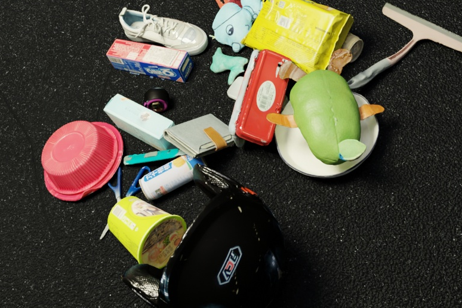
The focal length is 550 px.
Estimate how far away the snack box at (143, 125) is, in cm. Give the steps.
Edge pixels: (103, 109), (173, 146)
True size ≈ 17.0 cm
Size in pixels = √((173 - 103)² + (146 - 109)²) = 79 px
Depth = focal length · true size / size in pixels = 550 · 17.0 / 79 = 118.4 cm
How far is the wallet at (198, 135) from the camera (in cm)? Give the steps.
Edge pixels: (172, 144), (227, 125)
True size ≈ 11.9 cm
Size in pixels = √((227 - 172)² + (144 - 125)²) = 58 px
Depth = focal length · true size / size in pixels = 550 · 11.9 / 58 = 112.8 cm
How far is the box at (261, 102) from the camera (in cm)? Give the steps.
Edge pixels: (270, 50), (241, 146)
True size ≈ 20.6 cm
Size in pixels = √((270 - 241)² + (146 - 50)²) = 100 px
Depth = focal length · true size / size in pixels = 550 · 20.6 / 100 = 113.3 cm
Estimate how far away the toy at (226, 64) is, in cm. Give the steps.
Edge pixels: (212, 56), (244, 71)
True size ≈ 8.0 cm
Size in pixels = √((244 - 212)² + (71 - 56)²) = 35 px
Depth = focal length · true size / size in pixels = 550 · 8.0 / 35 = 125.7 cm
